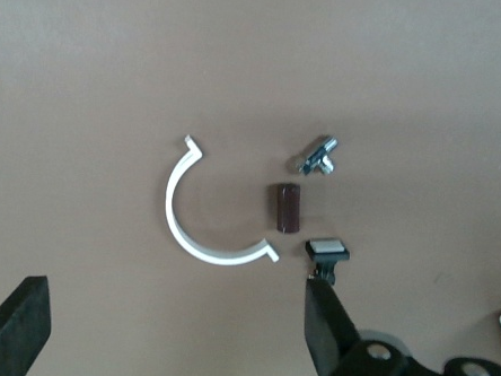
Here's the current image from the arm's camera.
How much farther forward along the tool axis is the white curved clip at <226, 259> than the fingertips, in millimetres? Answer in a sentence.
I'd say 397 millimetres.
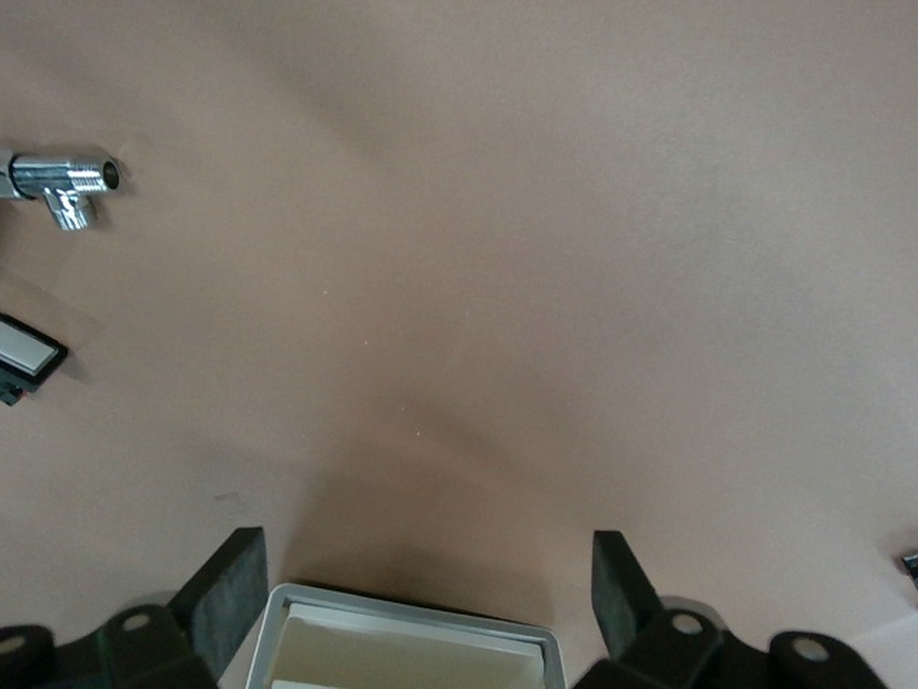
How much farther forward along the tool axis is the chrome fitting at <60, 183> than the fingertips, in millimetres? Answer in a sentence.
I'd say 133 millimetres.
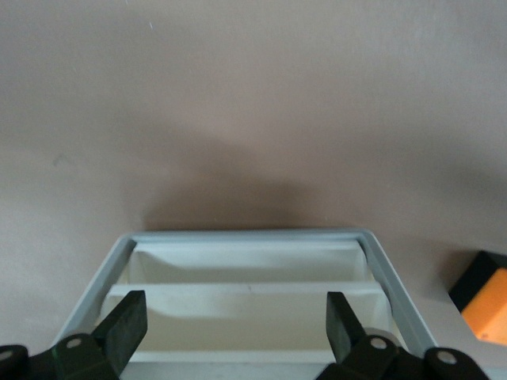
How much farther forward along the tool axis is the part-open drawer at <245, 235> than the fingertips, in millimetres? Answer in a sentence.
I'd say 181 millimetres.
